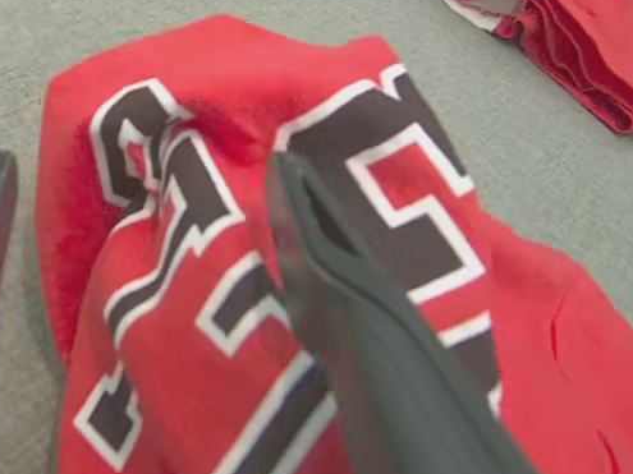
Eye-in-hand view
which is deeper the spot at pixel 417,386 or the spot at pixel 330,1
The spot at pixel 330,1.

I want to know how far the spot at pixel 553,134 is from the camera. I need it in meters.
Roughly 0.317 meters.

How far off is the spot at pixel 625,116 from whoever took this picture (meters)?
Roughly 0.352 meters.

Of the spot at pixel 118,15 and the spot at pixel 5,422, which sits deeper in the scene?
The spot at pixel 118,15.

